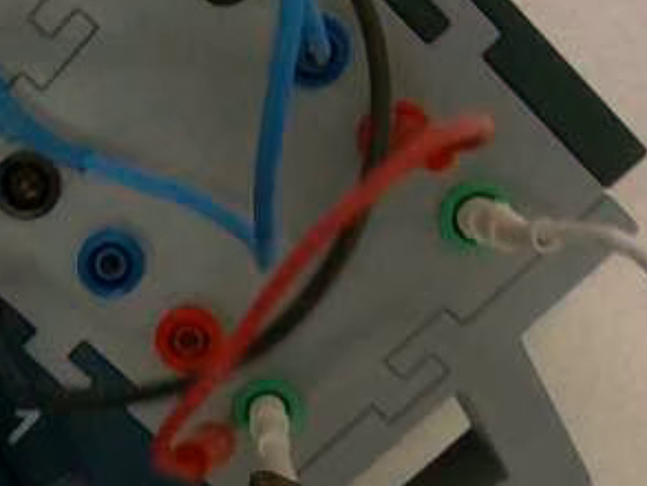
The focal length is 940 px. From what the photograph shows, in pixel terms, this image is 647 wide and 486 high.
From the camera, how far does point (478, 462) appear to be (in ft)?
0.720

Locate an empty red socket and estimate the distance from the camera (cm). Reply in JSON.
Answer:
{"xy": [188, 339], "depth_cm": 19.4}

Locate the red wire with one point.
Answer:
(314, 235)

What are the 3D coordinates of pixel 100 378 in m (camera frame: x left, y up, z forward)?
(0.047, -0.029, 0.194)

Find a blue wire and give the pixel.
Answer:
(283, 60)

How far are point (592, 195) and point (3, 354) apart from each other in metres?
0.122

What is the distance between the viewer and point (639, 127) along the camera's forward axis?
289 millimetres

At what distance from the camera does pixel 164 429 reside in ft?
0.648

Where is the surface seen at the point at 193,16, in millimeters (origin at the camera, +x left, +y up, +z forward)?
(25, 43, 183)

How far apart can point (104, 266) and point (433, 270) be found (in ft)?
0.218

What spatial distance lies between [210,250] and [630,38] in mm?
148

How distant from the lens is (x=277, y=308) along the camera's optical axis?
19.6cm

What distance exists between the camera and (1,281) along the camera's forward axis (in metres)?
0.187

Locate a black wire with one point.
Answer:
(378,54)

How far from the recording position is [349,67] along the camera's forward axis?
18.9 cm

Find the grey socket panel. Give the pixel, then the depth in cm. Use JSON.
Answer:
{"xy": [115, 38], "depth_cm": 18.2}

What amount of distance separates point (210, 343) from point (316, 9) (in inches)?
2.67

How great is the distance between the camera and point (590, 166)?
0.654ft

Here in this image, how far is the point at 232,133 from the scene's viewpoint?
18.8 cm

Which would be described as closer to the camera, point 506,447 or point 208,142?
point 208,142

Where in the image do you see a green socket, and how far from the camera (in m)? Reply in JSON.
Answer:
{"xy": [266, 403], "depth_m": 0.197}
